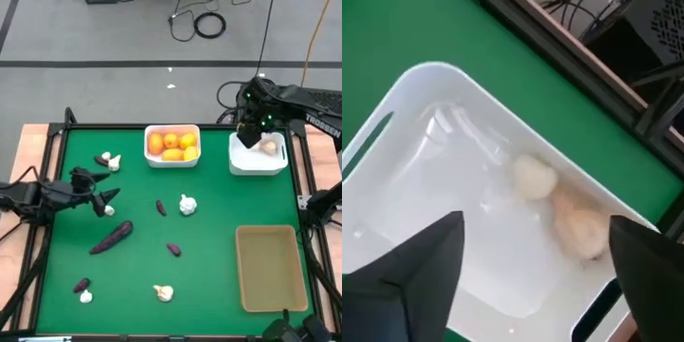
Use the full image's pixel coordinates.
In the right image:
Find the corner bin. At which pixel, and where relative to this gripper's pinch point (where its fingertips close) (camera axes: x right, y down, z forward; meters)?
(397, 203), offset (-0.100, 0.007, 0.130)

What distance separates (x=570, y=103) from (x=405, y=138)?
13.3 cm

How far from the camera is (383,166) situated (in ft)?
0.75

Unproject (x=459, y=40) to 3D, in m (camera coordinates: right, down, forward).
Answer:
(-0.042, -0.101, 0.237)

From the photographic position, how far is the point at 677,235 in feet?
0.84

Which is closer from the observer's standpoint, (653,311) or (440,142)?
(653,311)

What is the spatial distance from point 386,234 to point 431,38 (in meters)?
0.15

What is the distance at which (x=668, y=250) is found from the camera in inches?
3.07

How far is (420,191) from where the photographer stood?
0.790ft

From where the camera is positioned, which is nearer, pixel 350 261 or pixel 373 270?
pixel 373 270

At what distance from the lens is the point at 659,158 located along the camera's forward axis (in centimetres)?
25.9

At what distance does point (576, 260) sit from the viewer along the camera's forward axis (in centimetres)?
25.1

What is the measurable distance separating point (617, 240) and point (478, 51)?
0.19 meters

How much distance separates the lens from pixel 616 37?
1.801ft

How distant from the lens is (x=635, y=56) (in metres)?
0.55

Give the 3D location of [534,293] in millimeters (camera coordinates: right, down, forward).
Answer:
(18, 104, 258)

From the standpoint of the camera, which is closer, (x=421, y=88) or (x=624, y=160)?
(x=421, y=88)

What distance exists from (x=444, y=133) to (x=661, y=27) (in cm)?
46.7
